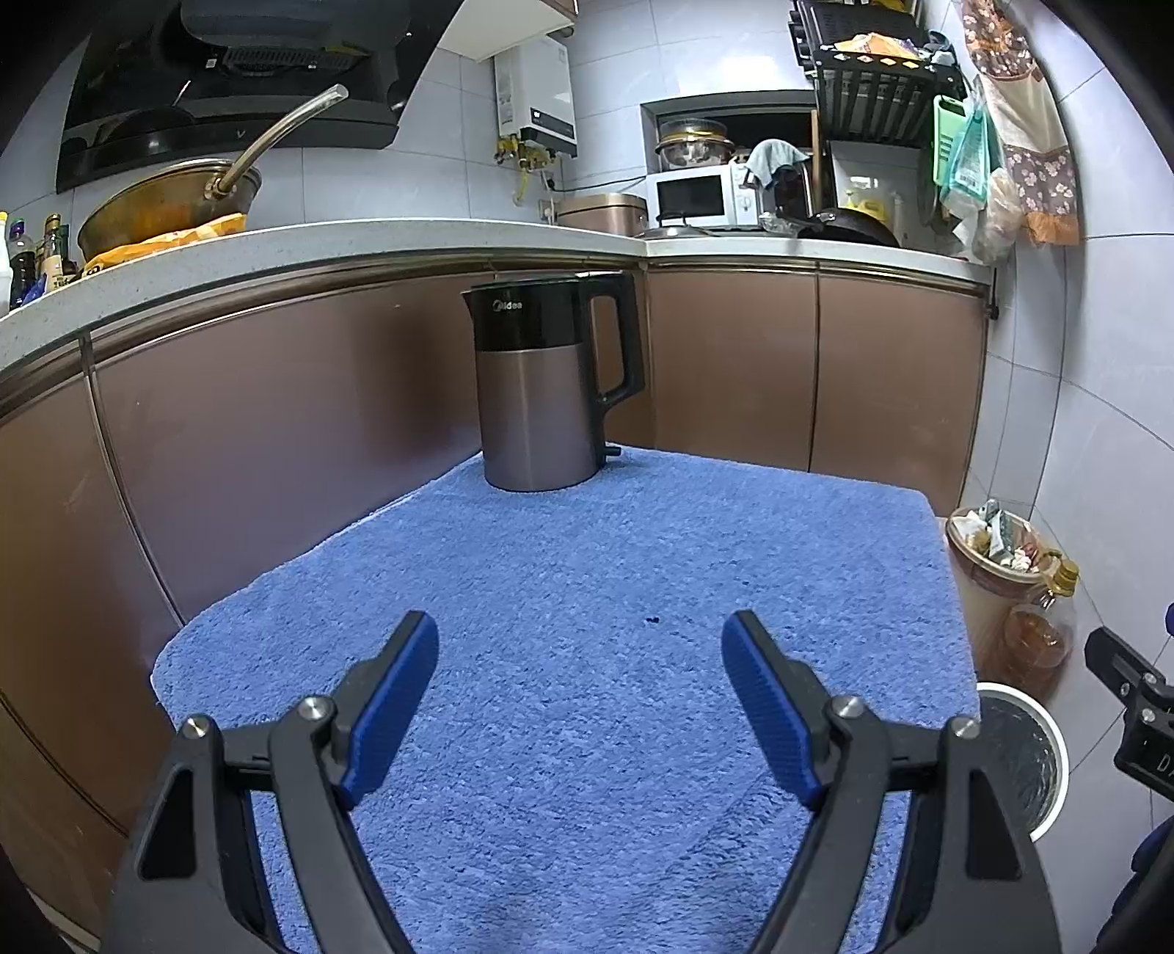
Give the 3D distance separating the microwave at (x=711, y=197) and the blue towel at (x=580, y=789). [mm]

approximately 1712 mm

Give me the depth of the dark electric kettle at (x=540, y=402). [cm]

approximately 48.7 cm

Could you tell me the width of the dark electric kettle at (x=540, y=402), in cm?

approximately 19.4 cm

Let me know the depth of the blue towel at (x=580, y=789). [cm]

approximately 19.1 cm

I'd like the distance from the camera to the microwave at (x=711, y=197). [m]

approximately 1.310 m

